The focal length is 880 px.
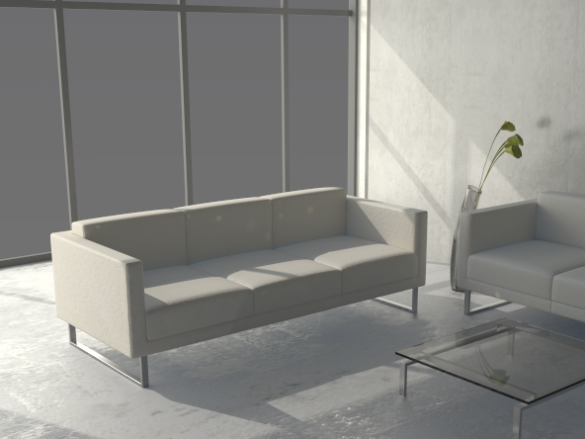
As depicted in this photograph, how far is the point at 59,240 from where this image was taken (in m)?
4.34

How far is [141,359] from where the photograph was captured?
3.94 metres

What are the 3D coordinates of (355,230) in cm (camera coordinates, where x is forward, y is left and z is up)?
(533, -38, -7)

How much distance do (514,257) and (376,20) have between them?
7.98 feet

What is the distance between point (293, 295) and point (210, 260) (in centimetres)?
59

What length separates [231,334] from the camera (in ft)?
15.3

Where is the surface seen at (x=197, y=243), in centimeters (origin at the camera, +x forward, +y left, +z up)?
(472, 51, -13)

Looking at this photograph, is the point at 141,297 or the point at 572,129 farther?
the point at 572,129

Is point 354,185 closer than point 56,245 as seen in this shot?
No

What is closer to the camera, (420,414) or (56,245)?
(420,414)

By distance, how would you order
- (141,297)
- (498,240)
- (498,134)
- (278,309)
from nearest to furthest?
(141,297) < (278,309) < (498,240) < (498,134)

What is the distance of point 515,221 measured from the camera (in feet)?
16.7

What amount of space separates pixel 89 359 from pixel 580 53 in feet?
10.7

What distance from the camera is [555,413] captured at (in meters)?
3.62

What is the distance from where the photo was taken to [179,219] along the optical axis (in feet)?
15.2

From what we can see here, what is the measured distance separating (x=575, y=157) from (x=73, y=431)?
3.31m

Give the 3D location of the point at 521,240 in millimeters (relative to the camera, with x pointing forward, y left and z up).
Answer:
(5154, -1362, -126)

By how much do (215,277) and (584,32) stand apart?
2579 millimetres

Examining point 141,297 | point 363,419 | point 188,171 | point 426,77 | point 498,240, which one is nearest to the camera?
point 363,419

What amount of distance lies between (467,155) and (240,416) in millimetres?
2922

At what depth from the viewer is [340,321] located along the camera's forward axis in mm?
4873

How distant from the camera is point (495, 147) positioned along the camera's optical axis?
5.69 metres

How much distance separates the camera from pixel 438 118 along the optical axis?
6053mm
